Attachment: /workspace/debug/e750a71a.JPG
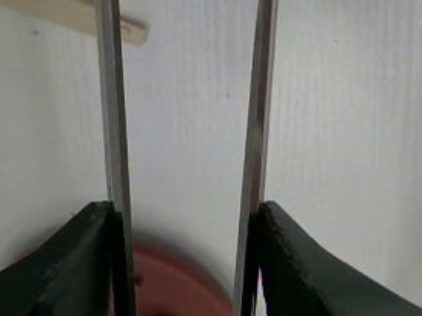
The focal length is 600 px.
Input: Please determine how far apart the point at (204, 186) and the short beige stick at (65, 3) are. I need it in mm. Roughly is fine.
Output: ~103 mm
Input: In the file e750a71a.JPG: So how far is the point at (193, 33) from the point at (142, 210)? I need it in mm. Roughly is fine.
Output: ~94 mm
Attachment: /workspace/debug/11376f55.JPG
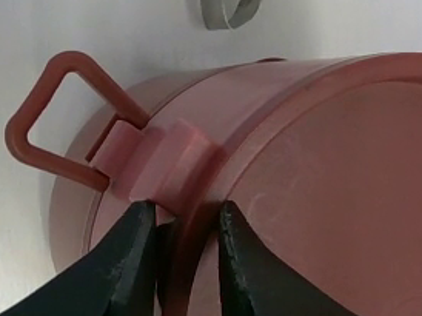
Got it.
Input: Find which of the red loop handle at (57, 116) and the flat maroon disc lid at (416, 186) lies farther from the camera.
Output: the red loop handle
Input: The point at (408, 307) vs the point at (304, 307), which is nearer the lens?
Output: the point at (304, 307)
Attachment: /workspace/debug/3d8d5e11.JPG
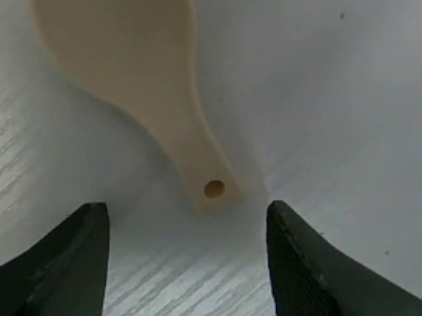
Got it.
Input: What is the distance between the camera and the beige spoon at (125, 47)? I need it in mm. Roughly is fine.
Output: ~132 mm
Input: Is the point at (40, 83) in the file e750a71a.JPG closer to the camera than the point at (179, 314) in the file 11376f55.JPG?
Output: no
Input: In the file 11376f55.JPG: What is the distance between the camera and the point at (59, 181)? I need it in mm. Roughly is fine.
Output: ~284 mm
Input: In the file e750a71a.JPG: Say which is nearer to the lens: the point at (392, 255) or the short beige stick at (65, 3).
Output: the short beige stick at (65, 3)
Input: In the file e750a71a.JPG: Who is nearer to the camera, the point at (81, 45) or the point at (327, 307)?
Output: the point at (327, 307)
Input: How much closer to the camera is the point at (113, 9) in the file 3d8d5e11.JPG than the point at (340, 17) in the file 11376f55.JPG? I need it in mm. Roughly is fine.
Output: 221 mm
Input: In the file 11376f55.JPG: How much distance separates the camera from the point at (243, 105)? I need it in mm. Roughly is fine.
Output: ~156 mm
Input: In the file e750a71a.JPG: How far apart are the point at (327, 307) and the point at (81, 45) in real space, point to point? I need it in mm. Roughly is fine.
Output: ~198 mm
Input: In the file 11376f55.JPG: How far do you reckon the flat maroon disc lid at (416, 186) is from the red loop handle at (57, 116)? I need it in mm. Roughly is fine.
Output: ~171 mm
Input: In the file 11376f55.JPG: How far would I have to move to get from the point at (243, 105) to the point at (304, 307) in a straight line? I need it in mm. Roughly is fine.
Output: ~78 mm
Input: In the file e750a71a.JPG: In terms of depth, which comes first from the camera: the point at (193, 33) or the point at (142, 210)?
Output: the point at (193, 33)
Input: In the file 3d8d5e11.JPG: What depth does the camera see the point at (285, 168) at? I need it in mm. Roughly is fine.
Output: ~155 mm
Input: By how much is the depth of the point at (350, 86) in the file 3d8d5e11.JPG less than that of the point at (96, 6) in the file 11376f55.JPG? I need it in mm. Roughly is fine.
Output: 136 mm
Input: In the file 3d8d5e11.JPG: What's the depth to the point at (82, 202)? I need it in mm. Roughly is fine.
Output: ~149 mm
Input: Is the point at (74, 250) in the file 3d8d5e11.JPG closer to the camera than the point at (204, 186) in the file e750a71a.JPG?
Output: yes
